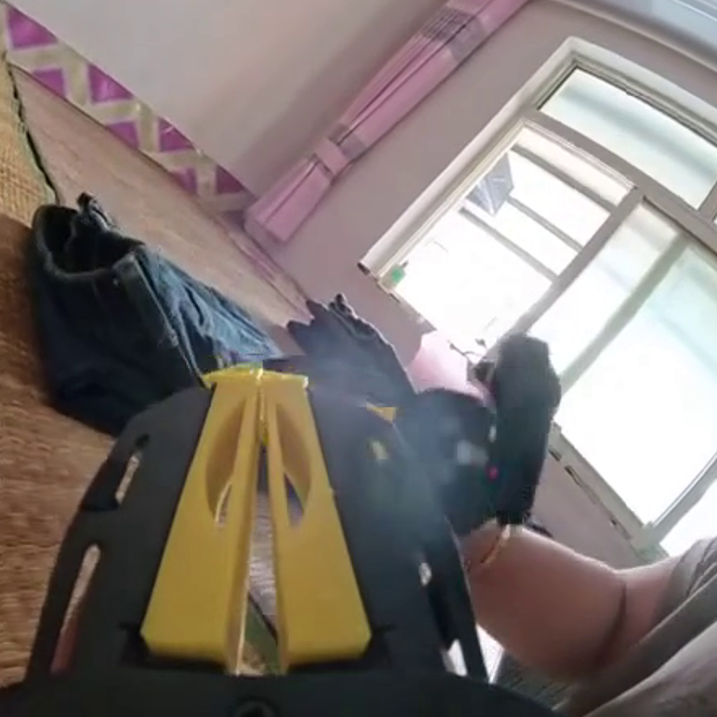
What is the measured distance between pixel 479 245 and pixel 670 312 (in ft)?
3.448

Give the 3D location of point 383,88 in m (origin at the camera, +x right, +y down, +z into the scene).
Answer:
(0.200, -1.558, 2.419)

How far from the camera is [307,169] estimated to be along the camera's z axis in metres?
2.440

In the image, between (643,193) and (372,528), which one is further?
(643,193)

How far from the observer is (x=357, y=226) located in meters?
2.478

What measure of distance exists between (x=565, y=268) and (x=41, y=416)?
94.08 inches

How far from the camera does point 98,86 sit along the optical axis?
5.460 ft

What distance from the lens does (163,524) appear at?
73mm

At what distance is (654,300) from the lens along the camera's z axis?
2011mm

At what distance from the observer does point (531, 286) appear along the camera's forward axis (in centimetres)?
228.5

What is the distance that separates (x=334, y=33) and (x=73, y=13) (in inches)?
56.13

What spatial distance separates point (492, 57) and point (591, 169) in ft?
2.971

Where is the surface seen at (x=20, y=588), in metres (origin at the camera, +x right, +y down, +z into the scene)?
(-0.135, 0.097, 0.139)

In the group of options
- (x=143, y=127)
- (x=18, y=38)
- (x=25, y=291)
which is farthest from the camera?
(x=143, y=127)

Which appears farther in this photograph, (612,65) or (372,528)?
(612,65)

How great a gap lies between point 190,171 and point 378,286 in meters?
1.230

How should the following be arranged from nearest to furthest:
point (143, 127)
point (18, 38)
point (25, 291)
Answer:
point (25, 291)
point (18, 38)
point (143, 127)

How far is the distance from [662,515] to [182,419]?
7.410ft

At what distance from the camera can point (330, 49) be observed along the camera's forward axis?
90.83 inches

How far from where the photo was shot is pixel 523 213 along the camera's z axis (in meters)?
2.412

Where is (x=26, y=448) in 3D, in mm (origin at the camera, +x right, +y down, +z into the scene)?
(-176, 49, 199)

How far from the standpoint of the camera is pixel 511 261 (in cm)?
235.5

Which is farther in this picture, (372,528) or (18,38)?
(18,38)
